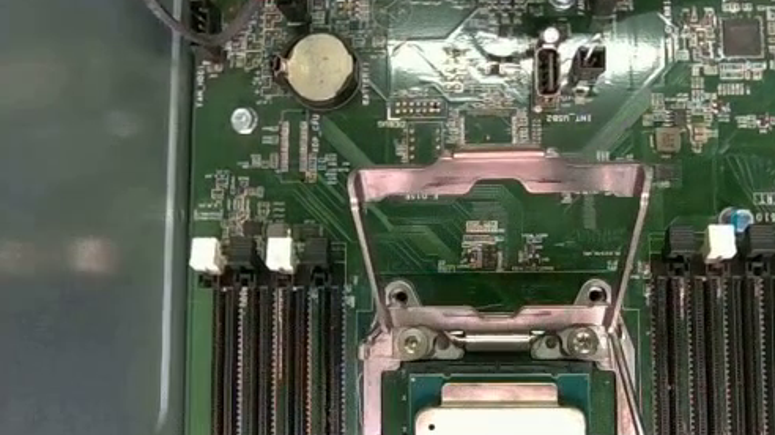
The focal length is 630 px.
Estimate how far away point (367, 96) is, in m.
0.184
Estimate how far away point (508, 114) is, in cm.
18.2
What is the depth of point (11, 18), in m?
0.119
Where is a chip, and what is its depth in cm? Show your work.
Pixel: (741, 32)
Edge pixels: (722, 37), (763, 37)
Size in pixels = 763 - 722 = 41 px
Actual size ≈ 1.2 cm
Distance = focal length × actual size / size in pixels = 630 × 1.2 / 41 = 18.4 cm
